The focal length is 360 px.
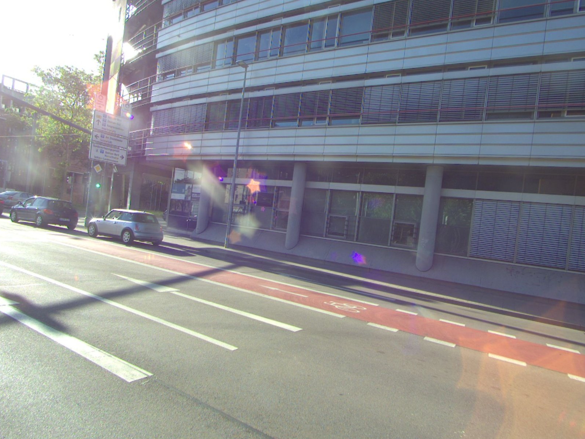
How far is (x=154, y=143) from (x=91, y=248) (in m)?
11.9

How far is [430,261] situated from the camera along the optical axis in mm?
13750

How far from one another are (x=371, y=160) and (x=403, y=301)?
649 cm

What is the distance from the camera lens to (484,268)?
43.2 ft

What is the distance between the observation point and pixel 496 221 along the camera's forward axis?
13327 millimetres

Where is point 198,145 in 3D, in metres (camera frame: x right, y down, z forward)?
(-5.15, -3.91, 19.82)

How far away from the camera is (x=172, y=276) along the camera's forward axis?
29.3 ft

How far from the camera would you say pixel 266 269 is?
42.6 feet

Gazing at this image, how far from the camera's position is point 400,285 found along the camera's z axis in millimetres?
12280

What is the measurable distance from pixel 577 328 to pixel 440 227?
5878 millimetres

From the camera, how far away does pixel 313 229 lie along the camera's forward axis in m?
17.2

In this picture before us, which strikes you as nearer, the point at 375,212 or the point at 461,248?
the point at 461,248

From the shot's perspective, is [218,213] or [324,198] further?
[218,213]

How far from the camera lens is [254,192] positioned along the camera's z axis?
63.1 ft

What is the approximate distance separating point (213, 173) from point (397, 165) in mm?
10379

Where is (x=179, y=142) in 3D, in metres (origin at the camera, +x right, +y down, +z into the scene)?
(-6.47, -4.20, 20.68)

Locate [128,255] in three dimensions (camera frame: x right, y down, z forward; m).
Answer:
(-5.42, 1.13, 11.84)

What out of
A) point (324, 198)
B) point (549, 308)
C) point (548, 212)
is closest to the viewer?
point (549, 308)

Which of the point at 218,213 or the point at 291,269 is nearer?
the point at 291,269

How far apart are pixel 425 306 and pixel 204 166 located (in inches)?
564

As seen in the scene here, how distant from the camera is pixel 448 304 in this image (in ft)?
34.6

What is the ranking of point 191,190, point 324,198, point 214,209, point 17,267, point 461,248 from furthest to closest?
1. point 191,190
2. point 214,209
3. point 324,198
4. point 461,248
5. point 17,267

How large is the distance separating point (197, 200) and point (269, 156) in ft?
25.3
